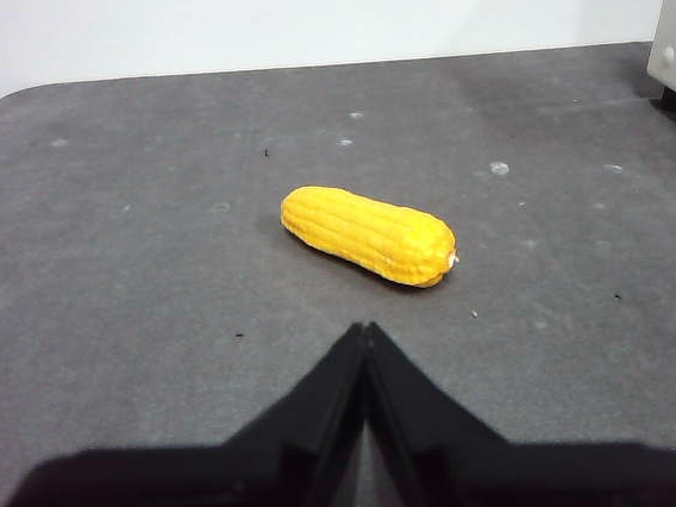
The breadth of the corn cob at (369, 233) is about 4.2cm.
